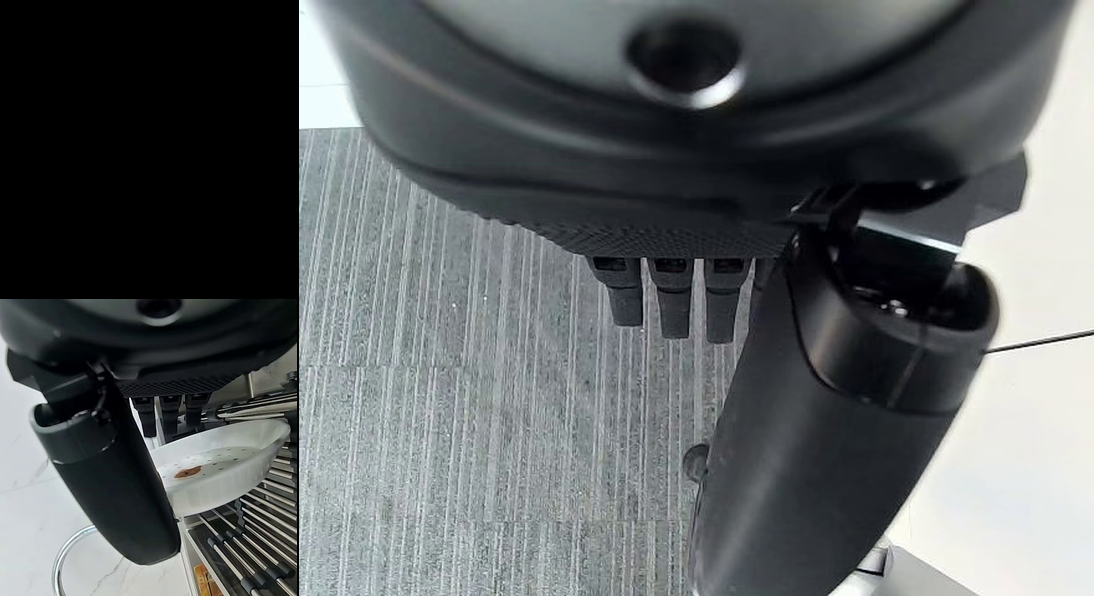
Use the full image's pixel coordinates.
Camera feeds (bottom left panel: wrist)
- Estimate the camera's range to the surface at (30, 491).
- 469 millimetres
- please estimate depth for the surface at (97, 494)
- 61 millimetres
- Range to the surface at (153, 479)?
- 68 millimetres
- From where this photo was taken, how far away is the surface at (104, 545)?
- 497 millimetres
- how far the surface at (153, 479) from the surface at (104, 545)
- 513 millimetres
